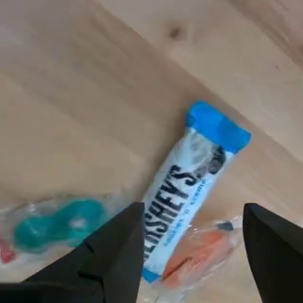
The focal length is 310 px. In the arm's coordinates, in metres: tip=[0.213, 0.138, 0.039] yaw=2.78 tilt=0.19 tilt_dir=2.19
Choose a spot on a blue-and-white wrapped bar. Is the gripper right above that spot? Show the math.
Blue-and-white wrapped bar: at (179, 204)
Where the gripper would land: (183, 175)
Gap right in the picture ≈ -0.002 m
Gap up in the picture ≈ -0.015 m
Picture right, in the arm's axes = (cos(yaw), sin(yaw)) = (cos(2.78), sin(2.78)) = (-0.935, 0.354)
Picture up, in the arm's axes = (-sin(yaw), cos(yaw)) = (-0.354, -0.935)
Move = gap right · picture right + gap up · picture up = -0.002 · (-0.935, 0.354) + (-0.015) · (-0.354, -0.935) = (0.007, 0.013) m
New position = tip + move = (0.213, 0.138) + (0.007, 0.013) = (0.220, 0.151) m
Length of the move = √(0.007² + 0.013²) = 0.015 m
Lined up (within 0.02 m)? 0.015 < 0.02, so yes
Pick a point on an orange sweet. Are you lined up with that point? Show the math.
Orange sweet: at (197, 257)
Where the gripper would land: (183, 175)
Gap right in the picture ≈ 0.011 m
Gap up in the picture ≈ -0.060 m
Picture right, in the arm's axes = (cos(yaw), sin(yaw)) = (cos(2.78), sin(2.78)) = (-0.935, 0.354)
Picture up, in the arm's axes = (-sin(yaw), cos(yaw)) = (-0.354, -0.935)
Move = gap right · picture right + gap up · picture up = 0.011 · (-0.935, 0.354) + (-0.060) · (-0.354, -0.935) = (0.011, 0.060) m
New position = tip + move = (0.213, 0.138) + (0.011, 0.060) = (0.224, 0.198) m
Length of the move = √(0.011² + 0.060²) = 0.061 m
Lined up (within 0.02 m)? 0.061 ≥ 0.02, so no
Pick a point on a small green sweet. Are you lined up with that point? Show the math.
Small green sweet: at (52, 226)
Where the gripper would land: (183, 175)
Gap right in the picture ≈ -0.064 m
Gap up in the picture ≈ -0.025 m
Picture right, in the arm's axes = (cos(yaw), sin(yaw)) = (cos(2.78), sin(2.78)) = (-0.935, 0.354)
Picture up, in the arm's axes = (-sin(yaw), cos(yaw)) = (-0.354, -0.935)
Move = gap right · picture right + gap up · picture up = -0.064 · (-0.935, 0.354) + (-0.025) · (-0.354, -0.935) = (0.069, 0.001) m
New position = tip + move = (0.213, 0.138) + (0.069, 0.001) = (0.282, 0.139) m
Length of the move = √(0.069² + 0.001²) = 0.069 m
Lined up (within 0.02 m)? 0.069 ≥ 0.02, so no
